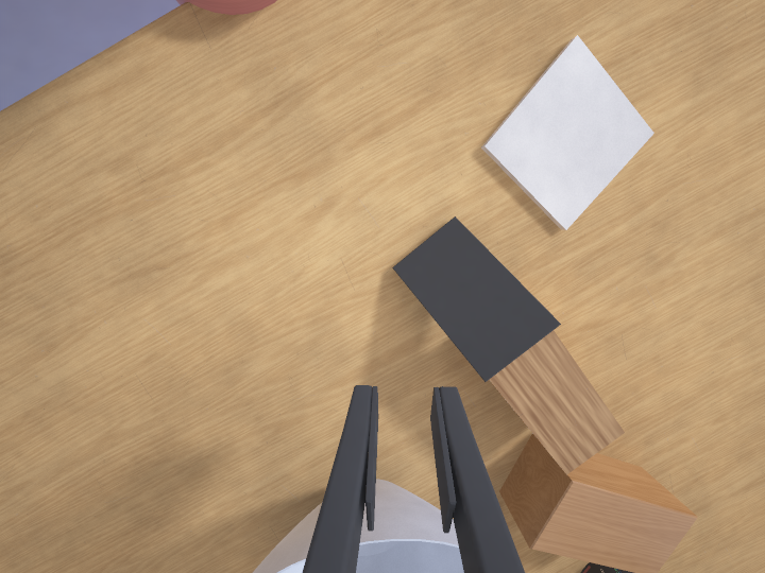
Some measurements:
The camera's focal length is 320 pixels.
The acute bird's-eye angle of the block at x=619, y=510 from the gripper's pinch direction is 23 degrees.
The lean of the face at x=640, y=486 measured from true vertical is 0 degrees.
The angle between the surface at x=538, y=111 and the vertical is 90 degrees.
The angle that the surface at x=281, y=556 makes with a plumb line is 24 degrees.
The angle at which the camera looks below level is 75 degrees.
